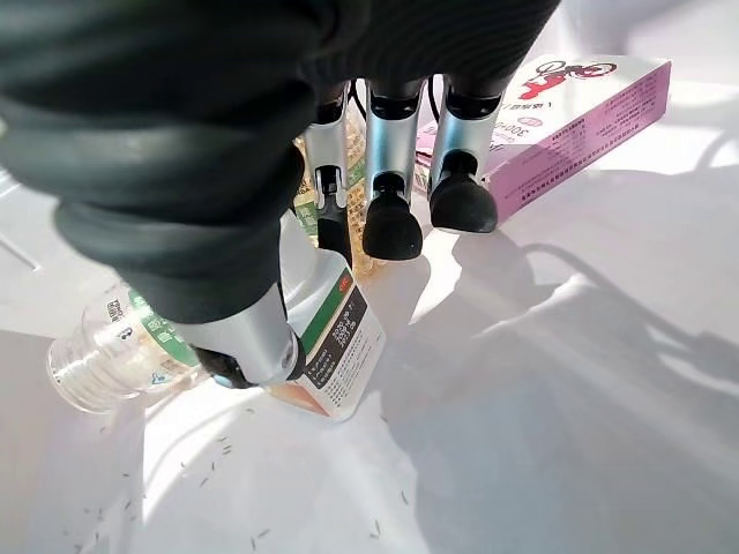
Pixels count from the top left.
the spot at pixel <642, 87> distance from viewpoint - 160 mm
